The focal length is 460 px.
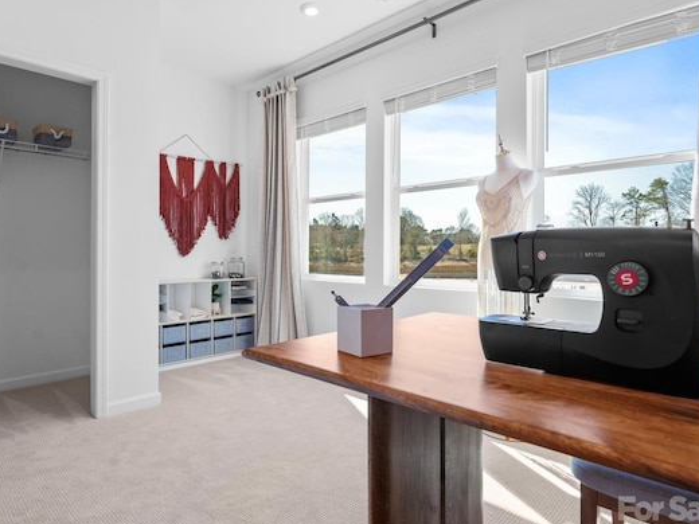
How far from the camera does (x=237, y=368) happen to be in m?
4.03

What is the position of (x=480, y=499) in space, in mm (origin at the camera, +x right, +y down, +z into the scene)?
(418, 763, 1523)

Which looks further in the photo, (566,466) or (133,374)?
(133,374)

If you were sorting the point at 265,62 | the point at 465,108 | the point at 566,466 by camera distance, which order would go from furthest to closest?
the point at 265,62 → the point at 465,108 → the point at 566,466

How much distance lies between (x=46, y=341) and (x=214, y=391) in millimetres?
1438

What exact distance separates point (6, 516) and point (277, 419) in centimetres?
140

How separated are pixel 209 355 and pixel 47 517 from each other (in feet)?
8.19

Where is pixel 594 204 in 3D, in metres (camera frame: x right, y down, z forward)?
(1.46, -0.34, 2.82)

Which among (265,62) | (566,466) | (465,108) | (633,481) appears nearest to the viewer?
(633,481)

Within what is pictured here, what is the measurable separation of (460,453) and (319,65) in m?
3.66

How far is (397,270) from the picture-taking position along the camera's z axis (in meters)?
3.83

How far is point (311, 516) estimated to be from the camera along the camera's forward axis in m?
1.80

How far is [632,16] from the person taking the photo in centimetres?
255

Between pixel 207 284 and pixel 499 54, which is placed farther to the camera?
pixel 207 284

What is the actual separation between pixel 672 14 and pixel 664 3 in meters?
0.07

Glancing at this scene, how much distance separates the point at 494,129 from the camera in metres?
3.23

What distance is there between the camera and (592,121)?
2.82m

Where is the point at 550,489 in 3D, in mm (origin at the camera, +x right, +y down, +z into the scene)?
(863, 984, 2060)

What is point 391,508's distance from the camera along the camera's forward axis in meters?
1.09

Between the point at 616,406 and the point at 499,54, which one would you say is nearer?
the point at 616,406

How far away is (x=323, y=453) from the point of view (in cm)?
236

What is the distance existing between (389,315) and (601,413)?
512mm

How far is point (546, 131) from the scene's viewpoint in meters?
2.96
